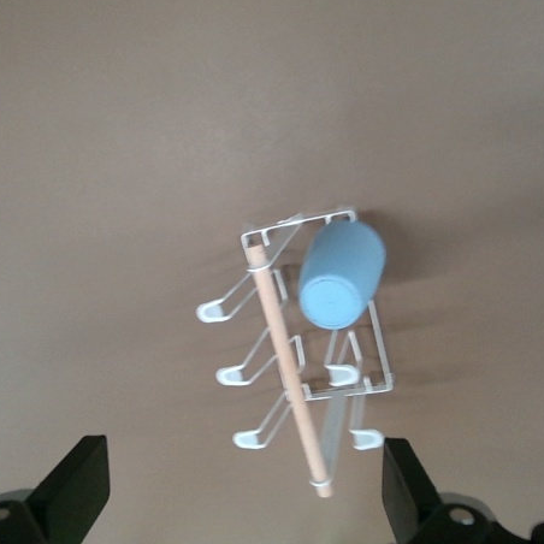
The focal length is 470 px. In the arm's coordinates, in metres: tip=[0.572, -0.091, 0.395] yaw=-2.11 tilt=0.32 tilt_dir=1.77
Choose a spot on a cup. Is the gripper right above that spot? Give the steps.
Cup: at (342, 276)
Spot straight below the gripper: (331, 278)
Offset right in the picture ≈ 0.009 m
Offset up in the picture ≈ 0.001 m
Picture right, in the arm's axes = (cos(yaw), sin(yaw)) = (cos(-2.11), sin(-2.11)) = (-0.513, -0.858)
Picture up, in the arm's axes = (-sin(yaw), cos(yaw)) = (0.858, -0.513)
Move = offset right · picture right + offset up · picture up = 0.009 · (-0.513, -0.858) + 0.001 · (0.858, -0.513) = (-0.004, -0.008) m
New position = tip + move = (0.572, -0.091) + (-0.004, -0.008) = (0.568, -0.099) m
Distance to move = √((-0.004)² + (-0.008)²) = 0.009 m
Lined up (within 0.02 m)? 0.009 < 0.02, so yes
